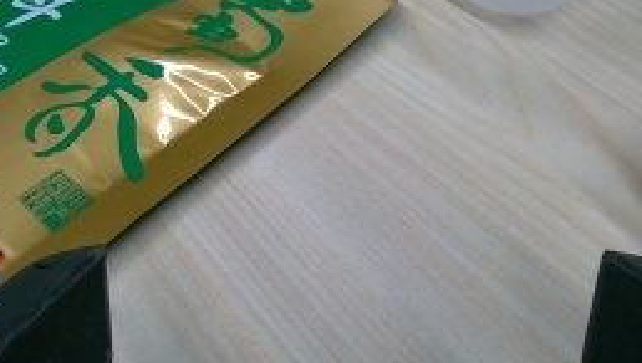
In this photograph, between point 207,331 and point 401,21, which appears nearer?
point 207,331

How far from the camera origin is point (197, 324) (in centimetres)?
12.4

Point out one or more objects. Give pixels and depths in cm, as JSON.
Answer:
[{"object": "pouch", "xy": [13, 80], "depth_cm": 15.0}]

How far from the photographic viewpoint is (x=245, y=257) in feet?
0.442

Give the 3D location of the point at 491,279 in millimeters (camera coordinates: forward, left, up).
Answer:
(134, -42, -24)

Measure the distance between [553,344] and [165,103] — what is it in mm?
118

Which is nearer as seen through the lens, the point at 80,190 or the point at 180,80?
the point at 80,190

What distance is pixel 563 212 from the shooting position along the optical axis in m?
0.146

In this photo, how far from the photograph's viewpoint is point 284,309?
4.99 inches

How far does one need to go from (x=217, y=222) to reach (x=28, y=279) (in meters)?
0.069

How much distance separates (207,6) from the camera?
7.08 inches

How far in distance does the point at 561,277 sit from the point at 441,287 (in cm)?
3.0

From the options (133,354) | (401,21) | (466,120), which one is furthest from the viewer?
(401,21)

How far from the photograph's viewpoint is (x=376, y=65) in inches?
6.98

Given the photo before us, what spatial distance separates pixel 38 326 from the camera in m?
0.064

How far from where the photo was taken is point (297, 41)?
0.174m

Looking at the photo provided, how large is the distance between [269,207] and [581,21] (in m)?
0.129

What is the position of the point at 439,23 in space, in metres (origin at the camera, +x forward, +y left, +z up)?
(0.190, -0.040, 0.053)
